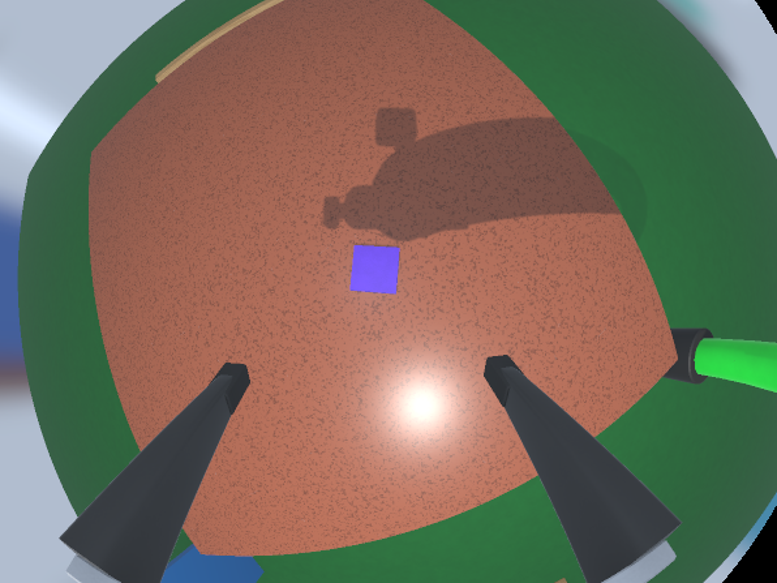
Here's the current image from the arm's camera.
Based on the wrist camera, what up or down move of the end effector aligns it with the spot at [411, 214]? Measure in mm. up 41mm
How should the TCP move, along its own three axes, to reach the spot at [425, 425]? Measure in mm. right 76mm, then down 199mm, then forward 175mm
Operator check: the tile located at [374, 269] left or right of TCP? right
What's the depth to the tile located at [374, 269]? Measure in mm. 356mm
how far till the fingertips are even with the spot at [575, 337]
Measure in mm. 181mm
I need to center on the spot at [411, 214]. Shift left or right? right
Estimate how far from the lens the spot at [411, 214] is. Measure in mm. 366mm
